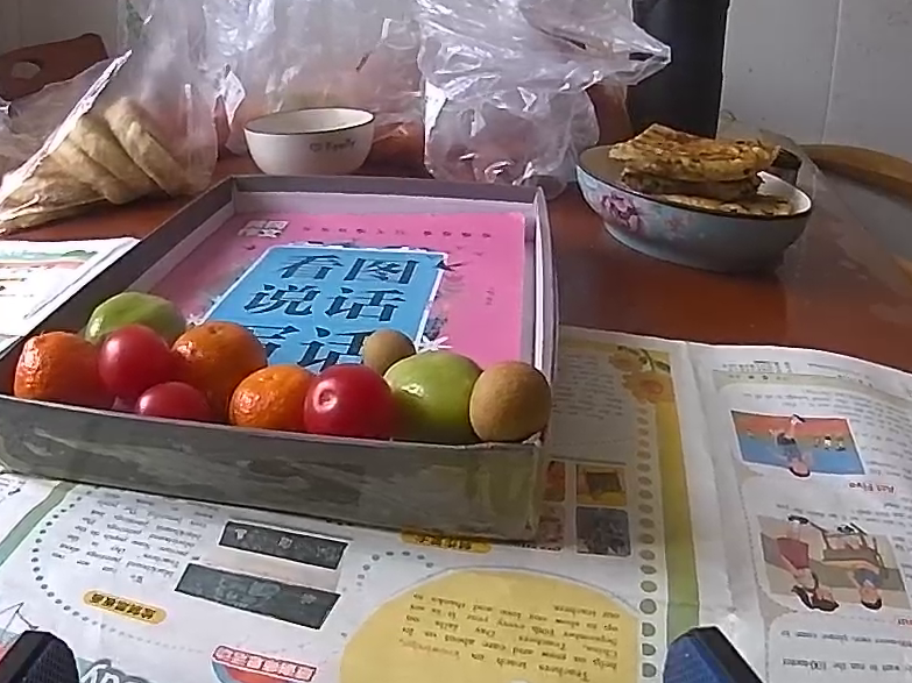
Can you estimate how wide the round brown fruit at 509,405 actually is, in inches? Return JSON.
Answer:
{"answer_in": 1.0}
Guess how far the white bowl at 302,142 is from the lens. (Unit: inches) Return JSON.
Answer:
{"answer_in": 21.5}
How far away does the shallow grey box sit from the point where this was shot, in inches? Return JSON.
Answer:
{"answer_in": 9.2}
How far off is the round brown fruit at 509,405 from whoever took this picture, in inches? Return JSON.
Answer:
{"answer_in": 8.5}
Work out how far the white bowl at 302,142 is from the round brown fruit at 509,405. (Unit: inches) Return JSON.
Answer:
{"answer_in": 16.2}
